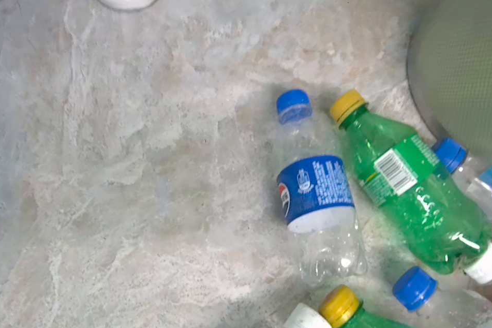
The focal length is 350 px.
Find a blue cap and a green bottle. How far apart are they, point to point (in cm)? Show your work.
Blue cap: pixel (416, 286), depth ~ 26.7 cm
Green bottle: pixel (402, 176), depth ~ 27.2 cm
Difference in the image plane ~ 7.9 cm
Depth difference = 27.2 - 26.7 = 0.5 cm
Total distance = sqrt(difference in the image plane**2 + depth difference**2) = sqrt(7.9**2 + 0.5**2) = 7.9 cm
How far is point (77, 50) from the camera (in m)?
0.35
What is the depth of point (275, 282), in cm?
29.7
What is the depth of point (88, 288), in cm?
28.3
